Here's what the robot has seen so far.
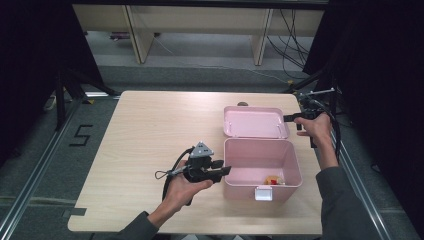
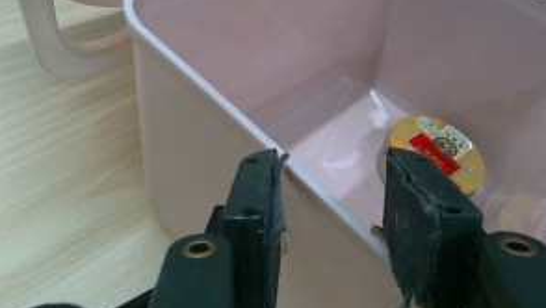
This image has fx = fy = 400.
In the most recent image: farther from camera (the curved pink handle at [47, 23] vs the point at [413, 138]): the point at [413, 138]
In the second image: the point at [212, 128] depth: 13 cm
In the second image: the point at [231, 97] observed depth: 24 cm
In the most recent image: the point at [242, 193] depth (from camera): 8 cm
